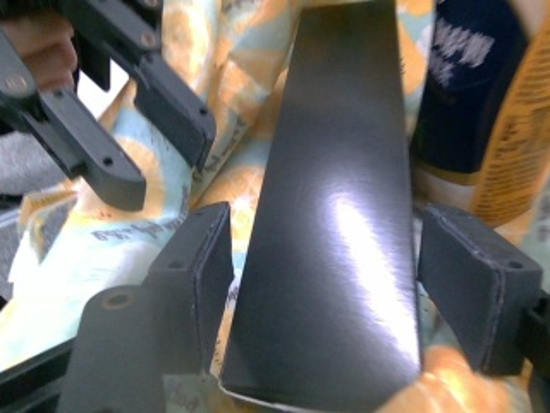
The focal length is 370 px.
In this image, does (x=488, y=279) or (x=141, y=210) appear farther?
(x=141, y=210)

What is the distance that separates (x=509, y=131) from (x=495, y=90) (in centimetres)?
1.7

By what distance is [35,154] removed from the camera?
55.54 inches

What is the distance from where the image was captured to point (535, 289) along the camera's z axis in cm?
6.4

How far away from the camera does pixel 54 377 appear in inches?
2.57

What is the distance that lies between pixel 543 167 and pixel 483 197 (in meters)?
0.024

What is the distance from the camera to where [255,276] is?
0.102 metres

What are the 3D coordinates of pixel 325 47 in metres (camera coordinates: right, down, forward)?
(0.023, -0.071, 0.165)

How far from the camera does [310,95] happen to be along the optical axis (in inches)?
5.84

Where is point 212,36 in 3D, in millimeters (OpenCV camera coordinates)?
(-27, -74, 164)

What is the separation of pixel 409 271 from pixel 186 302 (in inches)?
1.95

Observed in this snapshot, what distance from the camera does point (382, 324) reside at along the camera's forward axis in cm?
9.3

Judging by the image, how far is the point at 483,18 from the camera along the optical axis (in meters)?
0.109

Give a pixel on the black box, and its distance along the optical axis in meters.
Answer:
[334, 224], 0.112 meters

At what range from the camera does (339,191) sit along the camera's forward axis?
119 millimetres

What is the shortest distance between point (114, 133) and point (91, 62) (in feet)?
0.206

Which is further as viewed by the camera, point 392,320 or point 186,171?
point 186,171

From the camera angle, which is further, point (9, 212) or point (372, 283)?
point (9, 212)
